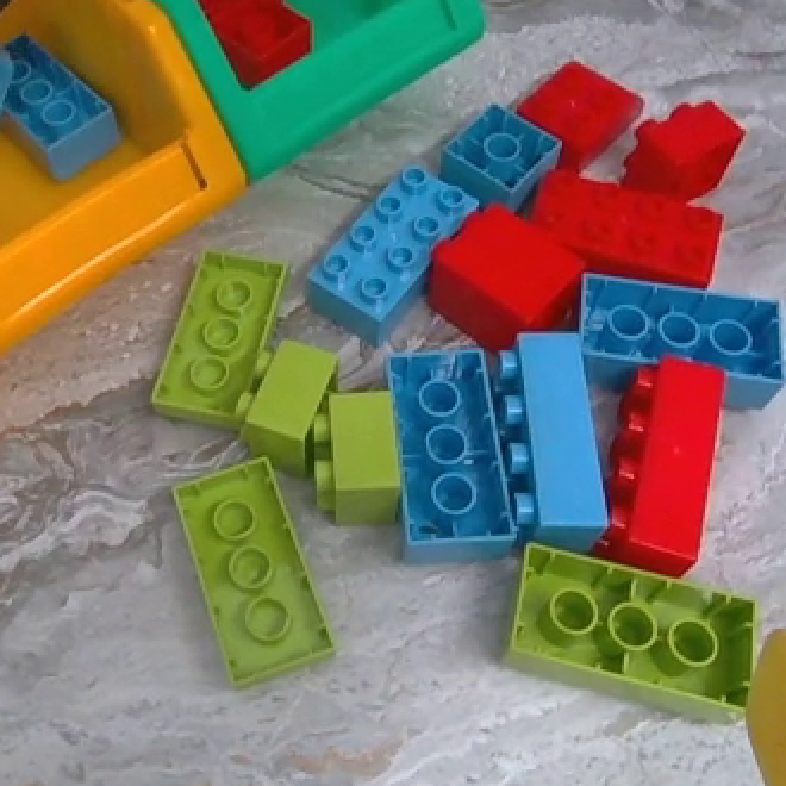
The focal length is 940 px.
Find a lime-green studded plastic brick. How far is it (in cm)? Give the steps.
Pixel: (253, 579)
Edges: (220, 473), (285, 670)
Apparent span = √((285 − 220)² + (670 − 473)²) = 207 px
True span ≈ 6.3 cm
Depth = focal length × true span / apparent span = 940 × 6.3 / 207 = 28.6 cm
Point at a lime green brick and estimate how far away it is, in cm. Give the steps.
Pixel: (356, 427)
Edges: (354, 394), (360, 523)
Apparent span = √((360 − 354)² + (523 − 394)²) = 129 px
True span ≈ 4.0 cm
Depth = focal length × true span / apparent span = 940 × 4.0 / 129 = 29.1 cm
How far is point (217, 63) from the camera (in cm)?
32.0
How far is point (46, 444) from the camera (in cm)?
31.8
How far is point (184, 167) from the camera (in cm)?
32.6
